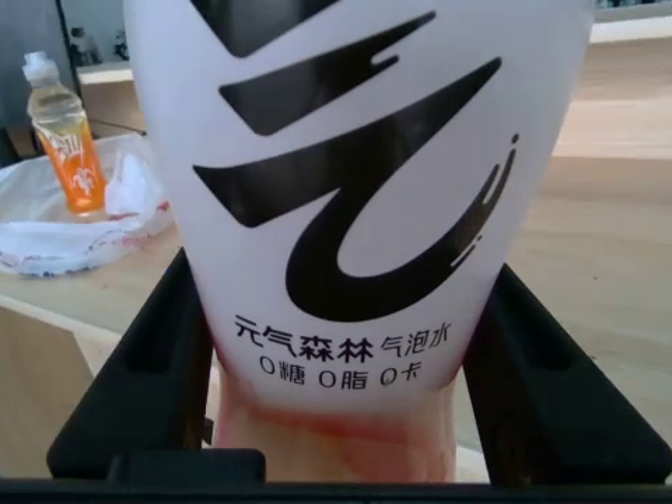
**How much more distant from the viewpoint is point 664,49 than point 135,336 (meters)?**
about 0.438 meters

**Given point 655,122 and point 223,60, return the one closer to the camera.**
point 223,60

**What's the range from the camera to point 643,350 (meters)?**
about 0.331 meters

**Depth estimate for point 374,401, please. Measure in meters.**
about 0.088 meters

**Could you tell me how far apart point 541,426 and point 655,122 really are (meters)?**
about 0.627 meters

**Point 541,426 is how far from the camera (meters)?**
about 0.071 meters

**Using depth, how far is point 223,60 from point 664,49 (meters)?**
about 0.625 meters

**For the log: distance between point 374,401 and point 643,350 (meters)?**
about 0.320 meters

